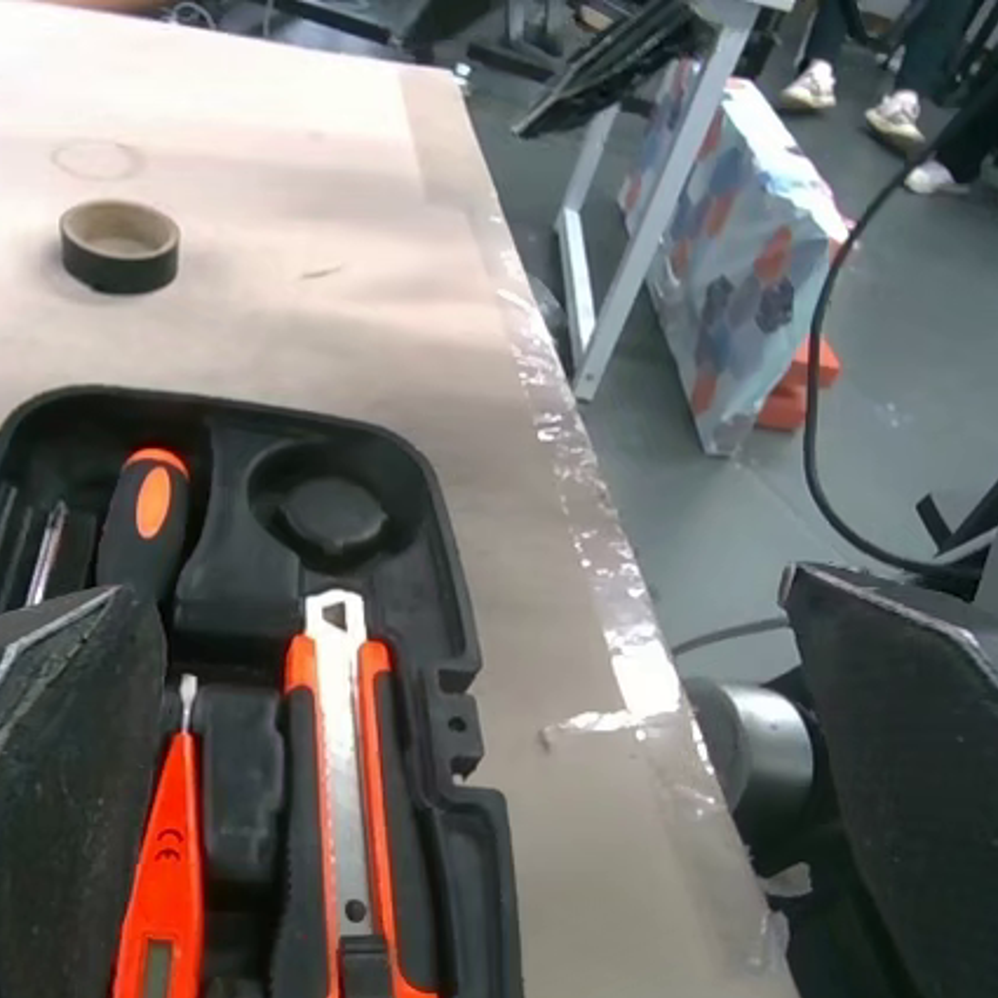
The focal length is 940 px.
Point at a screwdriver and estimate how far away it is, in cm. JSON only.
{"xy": [139, 545], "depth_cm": 26.3}
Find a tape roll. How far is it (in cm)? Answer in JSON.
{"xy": [120, 247], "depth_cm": 38.9}
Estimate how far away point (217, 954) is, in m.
0.206
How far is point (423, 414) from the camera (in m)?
0.367
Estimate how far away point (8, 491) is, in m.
0.268
